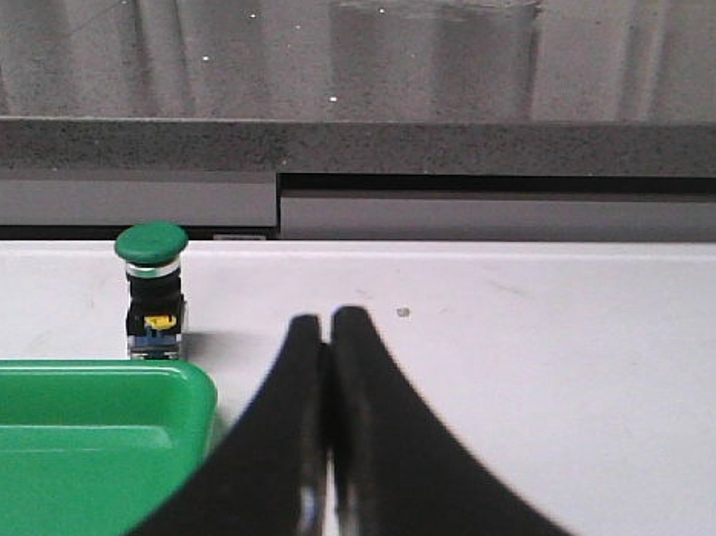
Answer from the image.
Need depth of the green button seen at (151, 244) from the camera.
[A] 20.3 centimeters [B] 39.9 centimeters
[B] 39.9 centimeters
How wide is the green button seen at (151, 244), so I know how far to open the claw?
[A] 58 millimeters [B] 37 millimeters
[B] 37 millimeters
